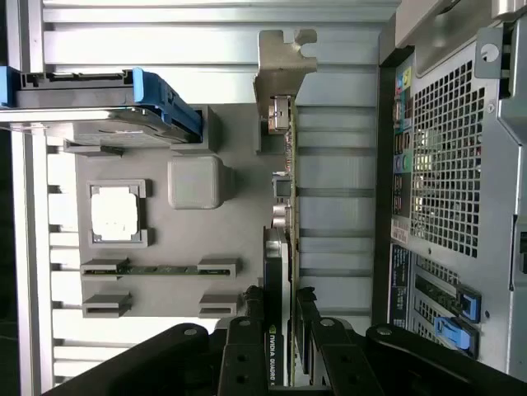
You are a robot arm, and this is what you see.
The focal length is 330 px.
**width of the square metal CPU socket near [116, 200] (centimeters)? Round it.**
5 centimeters

